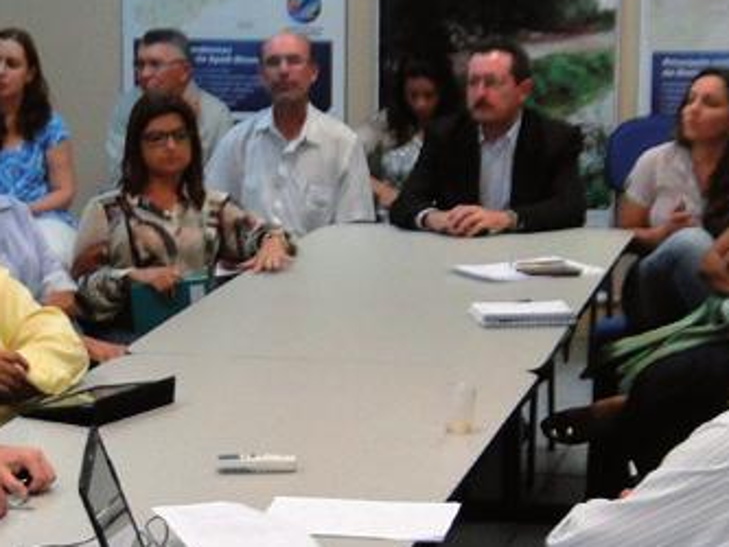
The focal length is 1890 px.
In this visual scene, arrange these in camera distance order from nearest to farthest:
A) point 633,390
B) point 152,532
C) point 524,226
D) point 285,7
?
point 152,532
point 633,390
point 524,226
point 285,7

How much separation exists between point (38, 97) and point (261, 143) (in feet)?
3.20

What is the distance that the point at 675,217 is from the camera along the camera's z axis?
659 centimetres

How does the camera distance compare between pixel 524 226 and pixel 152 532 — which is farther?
pixel 524 226

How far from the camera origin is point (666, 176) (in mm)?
6657

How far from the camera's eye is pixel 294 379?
442 centimetres

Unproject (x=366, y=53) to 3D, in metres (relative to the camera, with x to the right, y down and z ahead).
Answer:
(0.01, -1.03, 8.86)

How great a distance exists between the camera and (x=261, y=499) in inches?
136

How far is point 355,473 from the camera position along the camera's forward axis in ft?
11.9

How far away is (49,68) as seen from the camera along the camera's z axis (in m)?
9.15

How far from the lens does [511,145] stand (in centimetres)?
667

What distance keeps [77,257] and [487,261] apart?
4.23ft

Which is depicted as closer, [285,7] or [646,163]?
[646,163]

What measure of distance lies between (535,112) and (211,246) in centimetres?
139

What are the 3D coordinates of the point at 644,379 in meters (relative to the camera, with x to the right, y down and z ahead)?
(0.77, 0.29, 5.32)

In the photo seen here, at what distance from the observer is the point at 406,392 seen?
14.1 feet

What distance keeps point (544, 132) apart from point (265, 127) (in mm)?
1098

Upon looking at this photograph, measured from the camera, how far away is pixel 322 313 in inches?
205

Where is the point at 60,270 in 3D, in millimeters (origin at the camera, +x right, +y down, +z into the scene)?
(-946, -10, 5840)

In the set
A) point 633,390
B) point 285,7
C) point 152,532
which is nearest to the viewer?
point 152,532

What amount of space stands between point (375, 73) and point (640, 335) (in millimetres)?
3360

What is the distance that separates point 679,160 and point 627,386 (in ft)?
4.48
